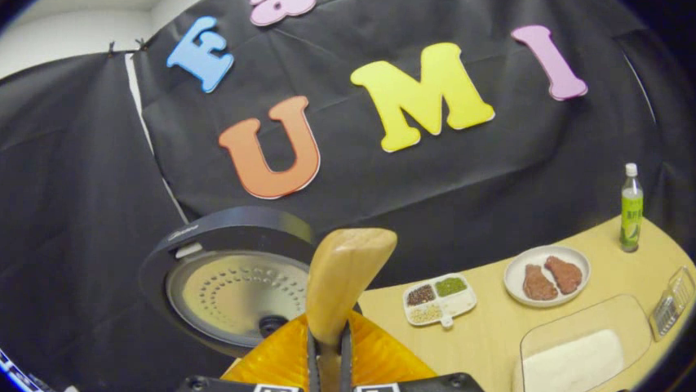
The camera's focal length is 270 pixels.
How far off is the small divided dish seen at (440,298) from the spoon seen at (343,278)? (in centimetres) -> roughly 53.2 cm
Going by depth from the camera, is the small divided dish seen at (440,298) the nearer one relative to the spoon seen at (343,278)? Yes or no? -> no
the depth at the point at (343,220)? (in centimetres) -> roughly 75.8 cm
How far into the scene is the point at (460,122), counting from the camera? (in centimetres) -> roughly 69.1 cm
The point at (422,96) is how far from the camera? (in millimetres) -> roughly 695 mm
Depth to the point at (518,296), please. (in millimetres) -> roughly 417 mm
